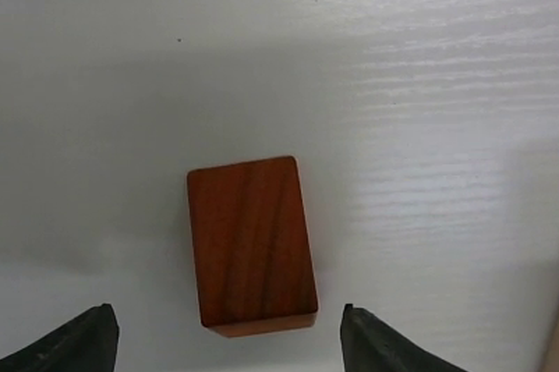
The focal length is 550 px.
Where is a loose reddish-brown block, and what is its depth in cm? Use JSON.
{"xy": [248, 244], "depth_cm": 13.9}
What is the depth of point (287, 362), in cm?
18.2
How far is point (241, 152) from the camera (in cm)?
14.2
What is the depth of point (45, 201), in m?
0.148
